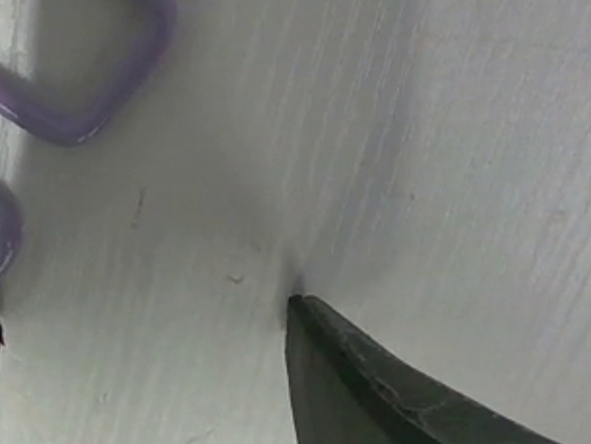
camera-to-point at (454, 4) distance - 128mm.
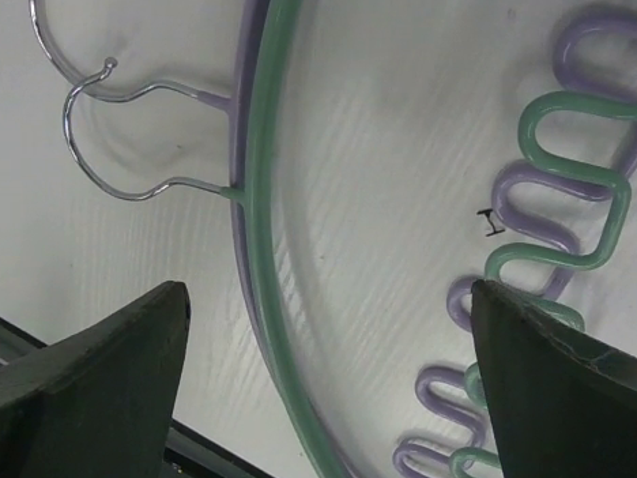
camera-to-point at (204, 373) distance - 298mm.
